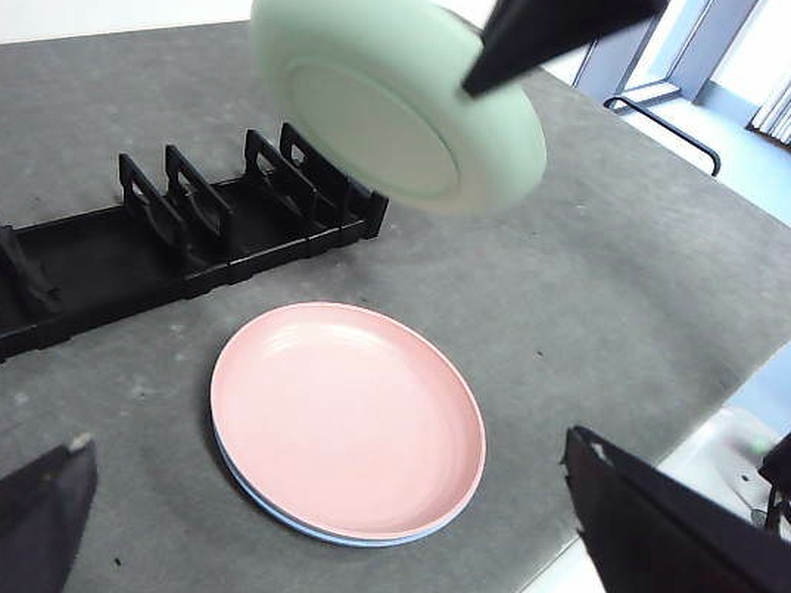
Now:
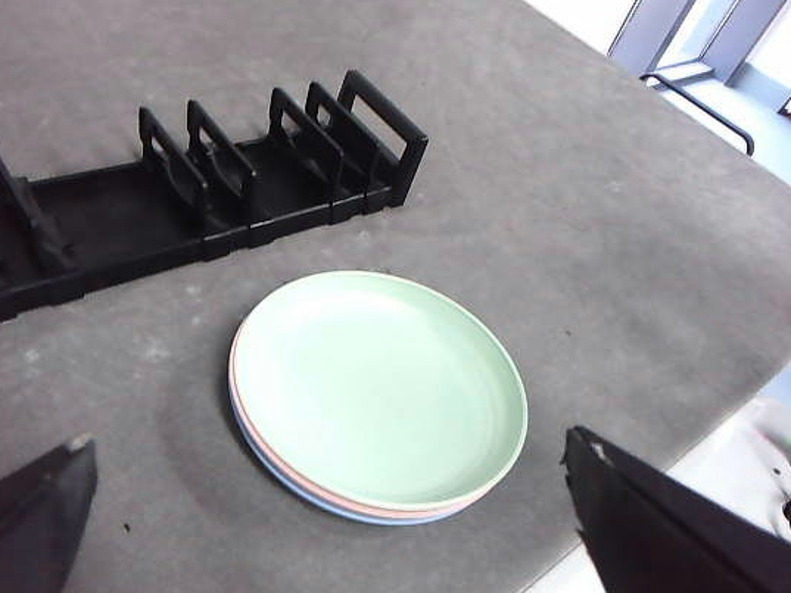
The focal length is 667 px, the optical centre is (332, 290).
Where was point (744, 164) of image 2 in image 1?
[706, 182]
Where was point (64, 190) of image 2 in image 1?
[48, 236]
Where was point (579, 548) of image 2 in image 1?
[558, 560]
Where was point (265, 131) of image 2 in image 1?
[242, 171]
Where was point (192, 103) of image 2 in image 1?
[169, 148]
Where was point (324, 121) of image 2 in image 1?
[298, 159]
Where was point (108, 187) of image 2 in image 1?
[91, 231]
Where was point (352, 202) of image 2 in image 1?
[328, 235]
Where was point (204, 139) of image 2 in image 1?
[182, 181]
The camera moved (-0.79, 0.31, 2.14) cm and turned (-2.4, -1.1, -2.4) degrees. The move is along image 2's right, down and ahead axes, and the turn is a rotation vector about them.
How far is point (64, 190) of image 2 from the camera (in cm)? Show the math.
In image 1: (48, 236)
Lens distortion: small
With the camera's turn undone = (48, 236) rotated by (2.4, 1.1, 2.4) degrees = (65, 197)
Shift in y = 197 - 190 = 7 px, too small to triangulate
Depth by eye: about 54.2 cm
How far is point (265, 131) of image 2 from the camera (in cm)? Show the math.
In image 1: (242, 171)
Lens distortion: small
With the camera's turn undone = (242, 171) rotated by (2.4, 1.1, 2.4) degrees = (260, 139)
Shift in y = 139 - 131 = 8 px, too small to triangulate
Depth by eye: about 68.5 cm
